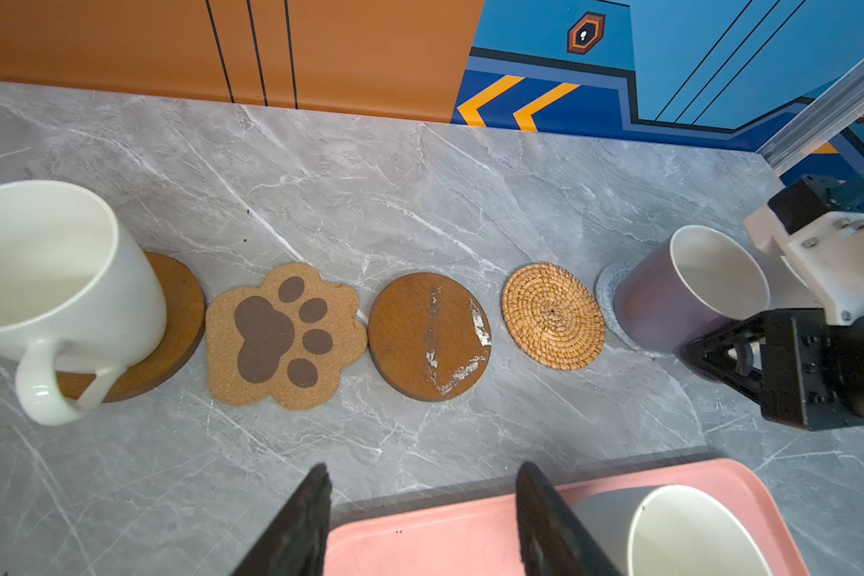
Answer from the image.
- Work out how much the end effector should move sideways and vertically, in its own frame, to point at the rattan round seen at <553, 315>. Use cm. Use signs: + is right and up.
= 13.0, -9.8
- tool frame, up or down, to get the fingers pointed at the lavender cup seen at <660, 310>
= down
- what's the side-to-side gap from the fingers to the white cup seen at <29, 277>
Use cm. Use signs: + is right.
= -23.1
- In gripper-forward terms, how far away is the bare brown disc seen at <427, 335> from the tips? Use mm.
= 193
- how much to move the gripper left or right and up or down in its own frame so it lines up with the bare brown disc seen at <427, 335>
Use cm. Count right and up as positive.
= 0.5, -8.8
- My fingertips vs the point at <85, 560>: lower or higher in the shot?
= Higher
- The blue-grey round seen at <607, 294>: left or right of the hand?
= right
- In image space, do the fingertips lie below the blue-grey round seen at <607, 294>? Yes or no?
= Yes
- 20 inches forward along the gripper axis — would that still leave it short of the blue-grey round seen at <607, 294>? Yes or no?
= No
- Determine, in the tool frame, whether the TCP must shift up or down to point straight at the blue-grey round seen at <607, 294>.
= down
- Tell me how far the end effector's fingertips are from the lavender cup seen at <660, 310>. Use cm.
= 31.2
